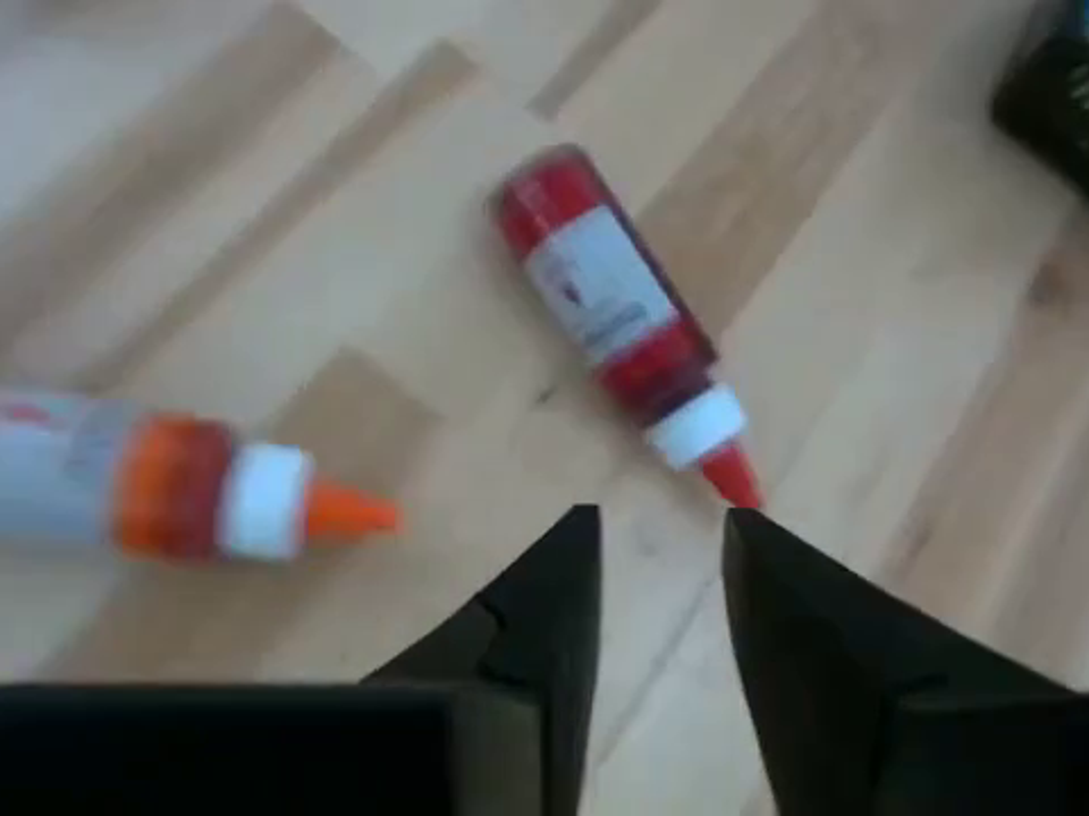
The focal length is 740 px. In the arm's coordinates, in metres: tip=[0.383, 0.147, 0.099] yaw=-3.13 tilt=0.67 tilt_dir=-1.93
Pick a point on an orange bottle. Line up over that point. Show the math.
Orange bottle: pixel (76, 463)
Where the gripper would land: (523, 569)
Offset right in the image ~ -0.108 m
Offset up in the image ~ 0.019 m
Image right, in the arm's axes = (cos(yaw), sin(yaw)) = (cos(-3.13), sin(-3.13)) = (-1.000, -0.012)
Image up, in the arm's axes = (-sin(yaw), cos(yaw)) = (0.012, -1.000)
Move = offset right * image right + offset up * image up = -0.108 * (-1.000, -0.012) + 0.019 * (0.012, -1.000) = (0.108, -0.018) m
Goal = tip + move = (0.383, 0.147) + (0.108, -0.018) = (0.491, 0.129) m
Length of the move = sqrt(0.108**2 + (-0.018)**2) = 0.109 m
Already lined up (within 0.02 m)? 0.109 >= 0.02, so no
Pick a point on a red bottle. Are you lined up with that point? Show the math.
Red bottle: pixel (606, 282)
Where the gripper would land: (523, 569)
Offset right in the image ~ 0.014 m
Offset up in the image ~ 0.077 m
Image right, in the arm's axes = (cos(yaw), sin(yaw)) = (cos(-3.13), sin(-3.13)) = (-1.000, -0.012)
Image up, in the arm's axes = (-sin(yaw), cos(yaw)) = (0.012, -1.000)
Move = offset right * image right + offset up * image up = 0.014 * (-1.000, -0.012) + 0.077 * (0.012, -1.000) = (-0.013, -0.077) m
Goal = tip + move = (0.383, 0.147) + (-0.013, -0.077) = (0.370, 0.070) m
Length of the move = sqrt((-0.013)**2 + (-0.077)**2) = 0.078 m
Lined up (within 0.02 m)? 0.078 >= 0.02, so no
